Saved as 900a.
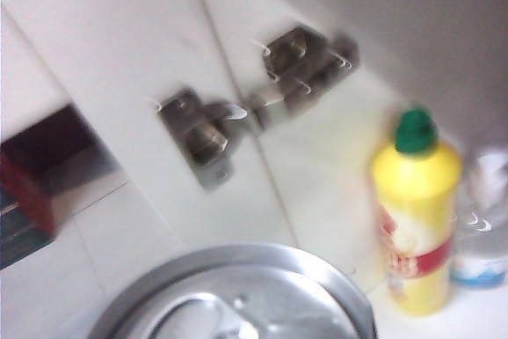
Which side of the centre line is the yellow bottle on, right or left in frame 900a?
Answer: right
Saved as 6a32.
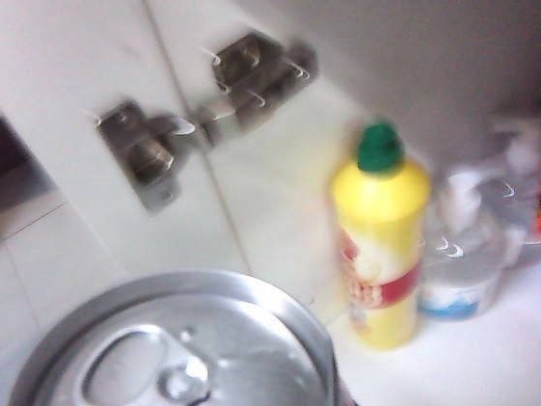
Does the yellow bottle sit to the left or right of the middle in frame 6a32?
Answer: right
